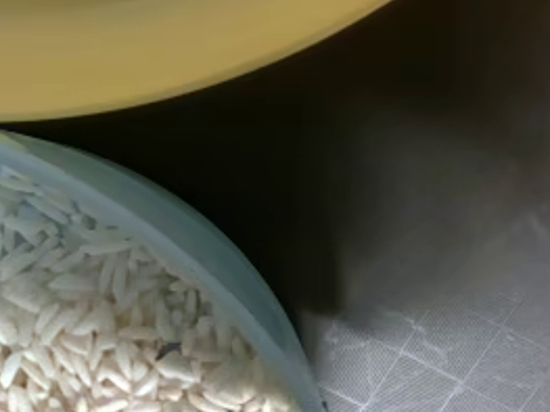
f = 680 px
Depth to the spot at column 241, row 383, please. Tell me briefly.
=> The spot at column 241, row 383 lies at roughly 10.4 centimeters from the camera.
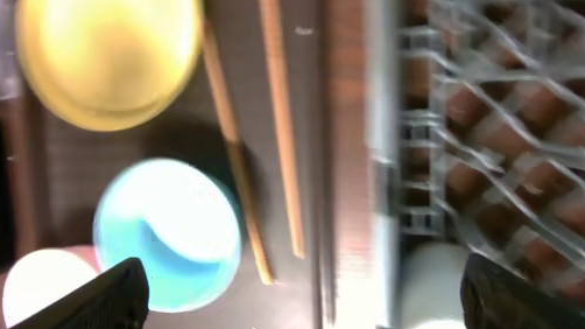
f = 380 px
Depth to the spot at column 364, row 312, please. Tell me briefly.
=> The spot at column 364, row 312 lies at roughly 32.0 centimeters from the camera.
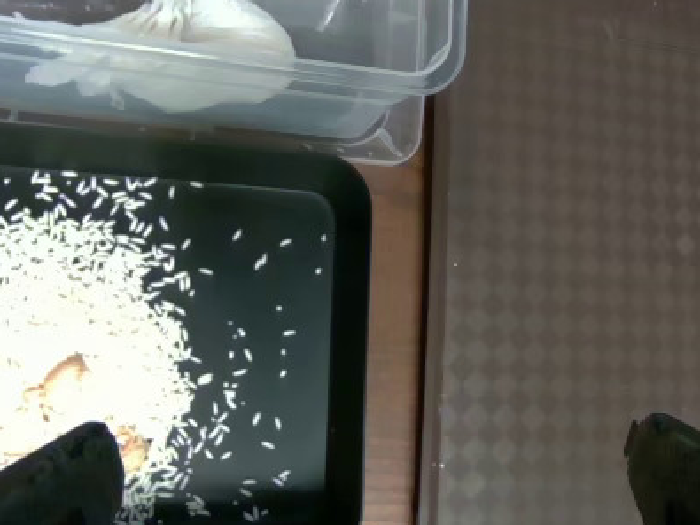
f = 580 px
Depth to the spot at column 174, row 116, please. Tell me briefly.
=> The spot at column 174, row 116 lies at roughly 27.8 centimeters from the camera.
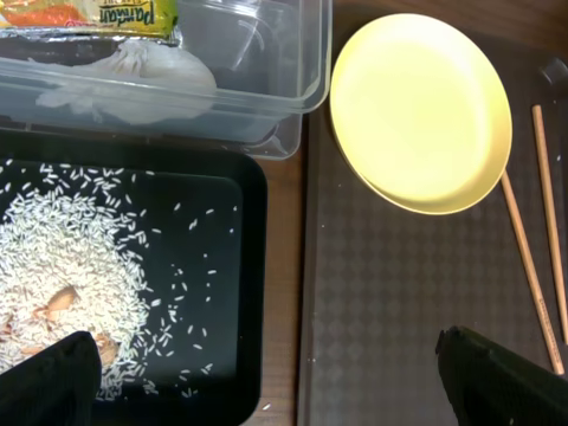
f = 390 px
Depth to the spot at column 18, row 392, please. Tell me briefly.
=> The spot at column 18, row 392 lies at roughly 6.6 centimeters from the camera.
